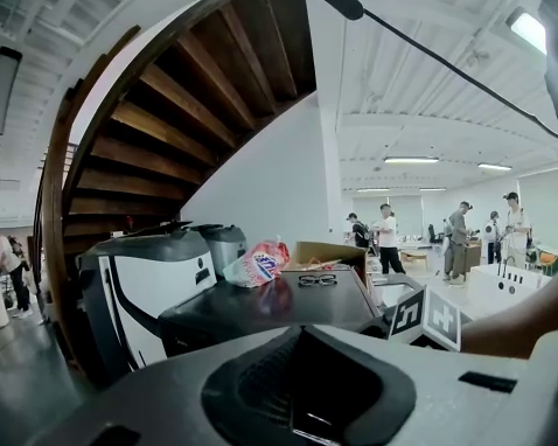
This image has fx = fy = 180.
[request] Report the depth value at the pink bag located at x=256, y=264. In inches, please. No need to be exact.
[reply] 27 inches.
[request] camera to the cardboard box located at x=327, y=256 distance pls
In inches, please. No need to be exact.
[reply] 51 inches.
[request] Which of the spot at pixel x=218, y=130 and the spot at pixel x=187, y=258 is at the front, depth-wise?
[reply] The spot at pixel x=187, y=258.
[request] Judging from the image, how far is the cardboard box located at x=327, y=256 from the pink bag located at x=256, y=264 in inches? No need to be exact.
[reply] 31 inches.
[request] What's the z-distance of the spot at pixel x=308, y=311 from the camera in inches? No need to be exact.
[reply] 17 inches.
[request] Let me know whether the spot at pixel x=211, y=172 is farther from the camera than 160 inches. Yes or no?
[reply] No.
